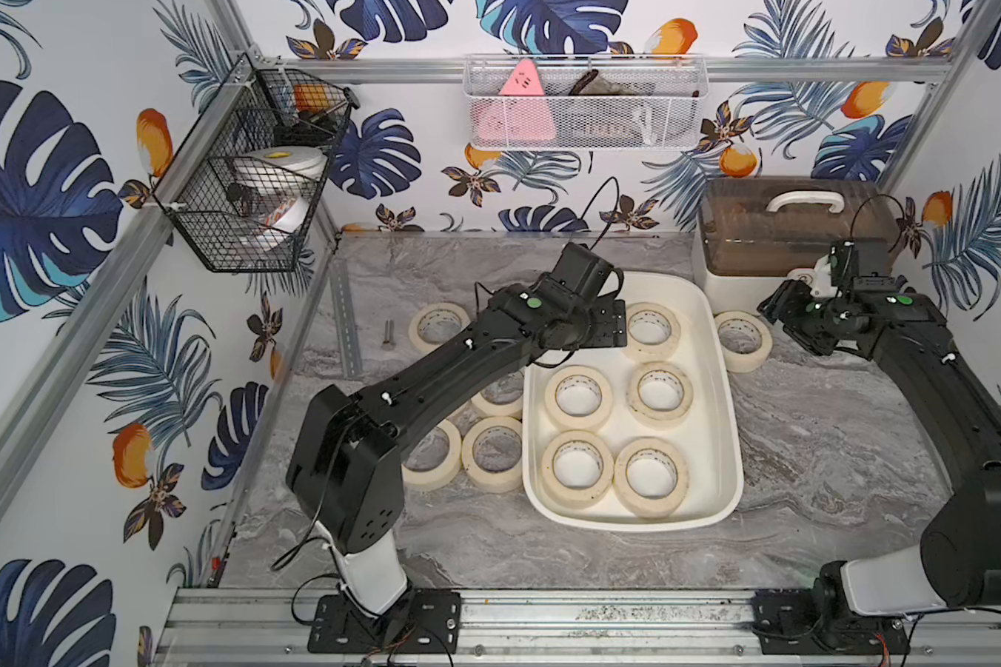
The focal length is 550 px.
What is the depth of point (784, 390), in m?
1.00
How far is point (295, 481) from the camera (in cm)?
49.1
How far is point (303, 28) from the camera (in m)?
0.91
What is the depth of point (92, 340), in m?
0.59
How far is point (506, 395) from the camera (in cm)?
98.0
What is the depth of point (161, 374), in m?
0.76
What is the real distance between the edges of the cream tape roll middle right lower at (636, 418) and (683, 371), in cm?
12.0
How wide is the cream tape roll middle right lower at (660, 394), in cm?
11.1
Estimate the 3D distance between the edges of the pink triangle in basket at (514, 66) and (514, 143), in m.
0.12
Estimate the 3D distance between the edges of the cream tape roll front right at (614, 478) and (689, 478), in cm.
11.8
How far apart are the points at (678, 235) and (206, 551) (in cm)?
105.8
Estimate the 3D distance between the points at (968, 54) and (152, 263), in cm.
125.4
